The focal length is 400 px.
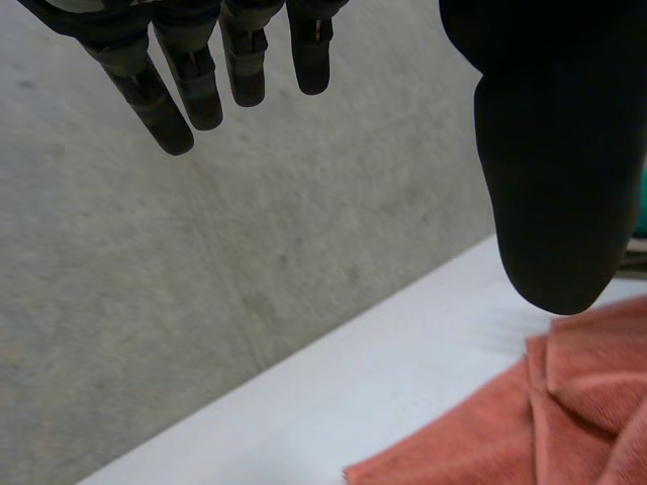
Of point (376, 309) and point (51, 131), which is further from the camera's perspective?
point (376, 309)

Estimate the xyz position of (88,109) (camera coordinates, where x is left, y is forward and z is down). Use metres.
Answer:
(0.308, 0.513, -0.178)

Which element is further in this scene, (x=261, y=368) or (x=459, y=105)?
(x=459, y=105)

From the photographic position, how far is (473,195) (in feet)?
2.836

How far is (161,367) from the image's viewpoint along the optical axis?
1.835 feet

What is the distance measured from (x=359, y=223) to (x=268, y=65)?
0.306 m

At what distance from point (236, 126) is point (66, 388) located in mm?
428

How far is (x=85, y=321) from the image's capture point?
514 millimetres

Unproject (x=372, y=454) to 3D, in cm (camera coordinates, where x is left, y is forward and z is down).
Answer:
(-4.8, 39.4, 20.8)

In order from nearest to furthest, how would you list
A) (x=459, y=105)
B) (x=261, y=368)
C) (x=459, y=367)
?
(x=459, y=367) < (x=261, y=368) < (x=459, y=105)

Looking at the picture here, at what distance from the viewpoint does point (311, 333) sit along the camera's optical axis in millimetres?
674

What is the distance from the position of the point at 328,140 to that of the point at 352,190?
0.317 feet

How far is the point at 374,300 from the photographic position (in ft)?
2.412

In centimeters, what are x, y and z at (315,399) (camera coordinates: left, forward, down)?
(1.1, 51.0, 19.8)

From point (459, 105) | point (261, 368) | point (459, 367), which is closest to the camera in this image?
point (459, 367)

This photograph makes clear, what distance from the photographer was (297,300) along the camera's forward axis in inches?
26.07

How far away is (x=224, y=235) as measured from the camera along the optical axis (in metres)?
0.602

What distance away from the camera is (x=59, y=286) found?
499 mm

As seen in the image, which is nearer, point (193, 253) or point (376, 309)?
point (193, 253)

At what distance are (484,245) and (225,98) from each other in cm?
59.2

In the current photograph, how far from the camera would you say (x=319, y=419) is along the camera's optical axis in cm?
47.0

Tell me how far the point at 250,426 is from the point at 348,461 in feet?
0.520

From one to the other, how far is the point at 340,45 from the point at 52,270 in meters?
0.572
